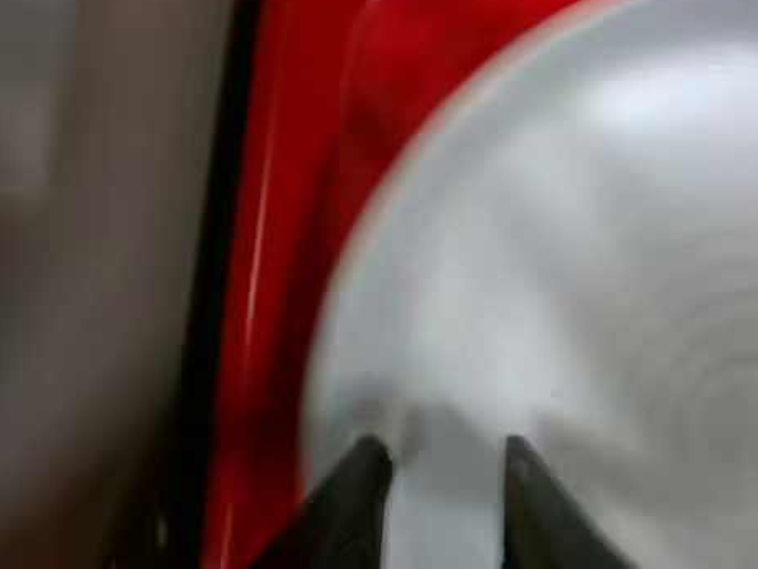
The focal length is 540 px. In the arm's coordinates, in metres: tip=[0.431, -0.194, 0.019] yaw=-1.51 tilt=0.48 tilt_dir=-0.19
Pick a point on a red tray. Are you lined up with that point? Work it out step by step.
Red tray: pixel (272, 139)
Going straight down, the gripper lands at: (431, 434)
Offset right in the image ≈ -0.032 m
Offset up in the image ≈ 0.060 m
Image right, in the arm's axes = (cos(yaw), sin(yaw)) = (cos(-1.51), sin(-1.51)) = (0.061, -0.998)
Image up, in the arm's axes = (-sin(yaw), cos(yaw)) = (0.998, 0.061)
Move = offset right * image right + offset up * image up = -0.032 * (0.061, -0.998) + 0.060 * (0.998, 0.061) = (0.058, 0.036) m
Target = tip + move = (0.431, -0.194) + (0.058, 0.036) = (0.489, -0.158) m
Length of the move = sqrt(0.058^2 + 0.036^2) = 0.068 m
Lined up (within 0.02 m)? 0.068 >= 0.02, so no
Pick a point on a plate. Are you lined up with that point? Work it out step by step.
Plate: pixel (661, 272)
Going straight down, the gripper lands at: (431, 434)
Offset right in the image ≈ 0.050 m
Offset up in the image ≈ 0.034 m
Image right, in the arm's axes = (cos(yaw), sin(yaw)) = (cos(-1.51), sin(-1.51)) = (0.061, -0.998)
Image up, in the arm's axes = (-sin(yaw), cos(yaw)) = (0.998, 0.061)
Move = offset right * image right + offset up * image up = 0.050 * (0.061, -0.998) + 0.034 * (0.998, 0.061) = (0.037, -0.048) m
Target = tip + move = (0.431, -0.194) + (0.037, -0.048) = (0.468, -0.242) m
Length of the move = sqrt(0.037^2 + (-0.048)^2) = 0.061 m
Lined up (within 0.02 m)? 0.061 >= 0.02, so no
